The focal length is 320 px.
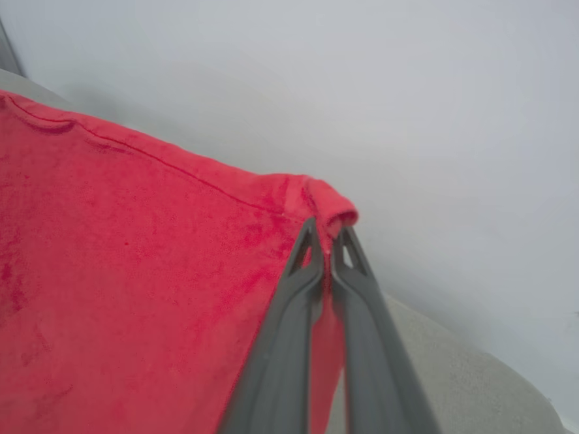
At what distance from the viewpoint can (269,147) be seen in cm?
58.7

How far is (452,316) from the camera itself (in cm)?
60.4

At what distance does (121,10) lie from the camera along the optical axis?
0.583 meters

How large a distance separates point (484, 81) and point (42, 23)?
928mm

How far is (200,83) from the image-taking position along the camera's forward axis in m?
0.585

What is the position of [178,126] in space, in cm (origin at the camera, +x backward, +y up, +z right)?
(-68.8, 19.1, -23.1)

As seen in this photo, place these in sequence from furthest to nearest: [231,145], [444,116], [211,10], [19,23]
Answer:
[19,23], [231,145], [211,10], [444,116]

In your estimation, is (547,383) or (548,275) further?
(547,383)

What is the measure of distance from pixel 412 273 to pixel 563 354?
0.303 m

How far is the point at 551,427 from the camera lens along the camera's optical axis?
363mm

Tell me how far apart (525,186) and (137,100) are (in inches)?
29.50

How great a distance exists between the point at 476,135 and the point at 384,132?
0.122m

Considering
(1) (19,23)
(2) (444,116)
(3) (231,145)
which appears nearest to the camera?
(2) (444,116)

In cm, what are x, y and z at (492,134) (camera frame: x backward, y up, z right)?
(-37.6, 10.4, 25.6)

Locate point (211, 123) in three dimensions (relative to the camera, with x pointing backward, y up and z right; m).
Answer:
(-0.632, 0.182, -0.151)

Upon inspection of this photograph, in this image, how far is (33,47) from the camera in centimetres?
82.6

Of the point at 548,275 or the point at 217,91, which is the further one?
the point at 217,91

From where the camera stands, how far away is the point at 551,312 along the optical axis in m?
0.484

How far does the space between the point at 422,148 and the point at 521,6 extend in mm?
194

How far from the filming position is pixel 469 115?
0.378 m

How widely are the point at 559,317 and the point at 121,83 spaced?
95.4cm

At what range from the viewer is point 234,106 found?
0.574 meters

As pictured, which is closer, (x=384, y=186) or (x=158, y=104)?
(x=384, y=186)
